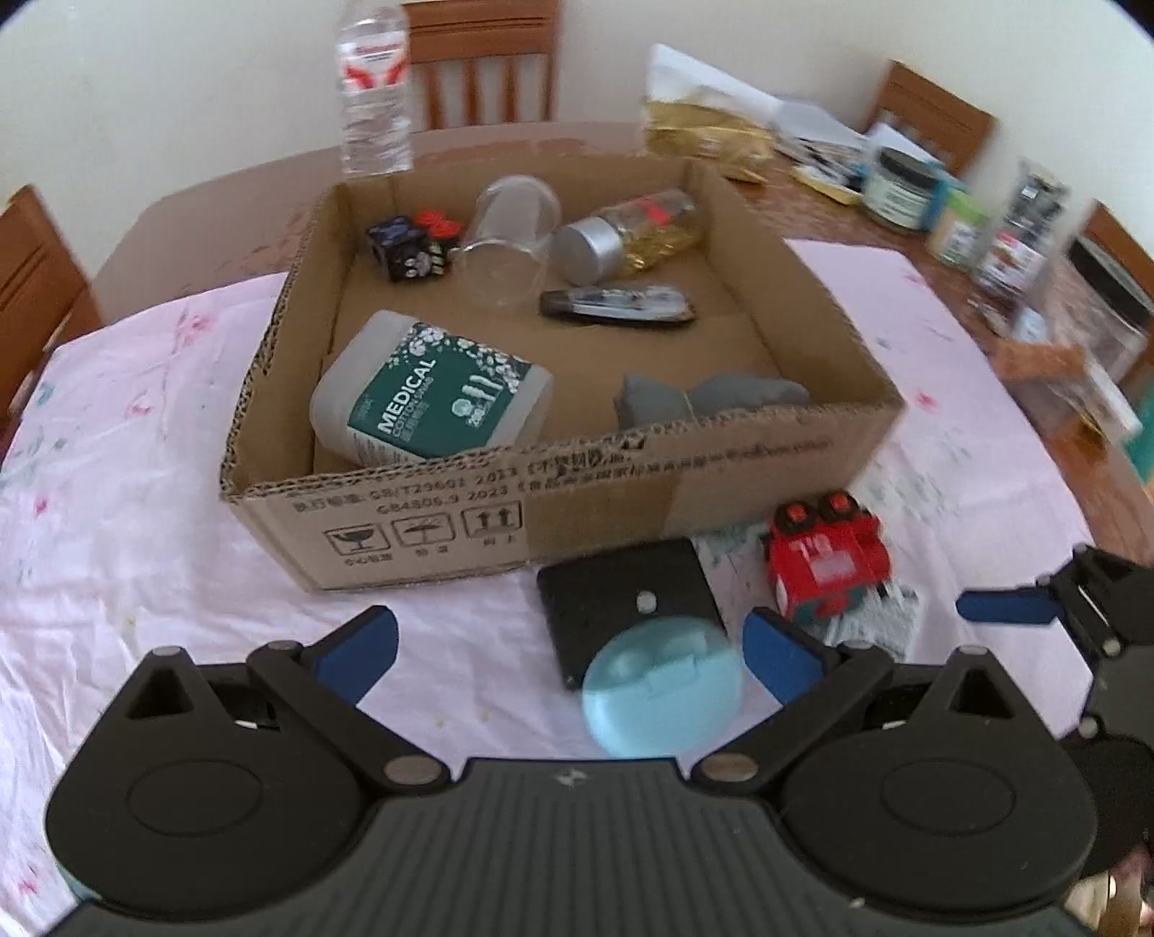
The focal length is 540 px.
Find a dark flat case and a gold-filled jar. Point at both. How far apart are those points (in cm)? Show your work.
Dark flat case: at (601, 603), depth ≈ 20.6 cm
Gold-filled jar: at (635, 235), depth ≈ 29.1 cm
Difference across the image ≈ 19.4 cm
Depth difference = 29.1 - 20.6 = 8.5 cm
Total distance = sqrt(difference across the image^2 + depth difference^2) = sqrt(19.4^2 + 8.5^2) = 21.2 cm
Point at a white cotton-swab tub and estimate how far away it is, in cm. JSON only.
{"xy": [433, 397], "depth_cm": 19.6}
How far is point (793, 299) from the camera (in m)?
0.248
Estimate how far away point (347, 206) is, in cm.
29.2
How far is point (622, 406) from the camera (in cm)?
21.6
